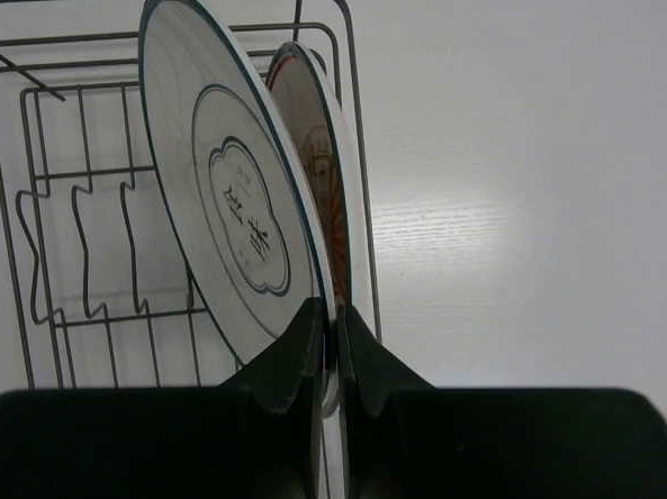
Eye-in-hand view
> How far from the camera would you say the spot at (336,117) is?
16.1 centimeters
> depth from camera for the spot at (212,100)
17.8 centimeters
> Depth reading at the spot at (488,261)?
37.4 centimeters
> I need the depth offset of the spot at (105,203) relative to the spot at (246,401), please.
30.2 centimeters
> The spot at (105,203) and the spot at (212,100): distance?
21.0 centimeters
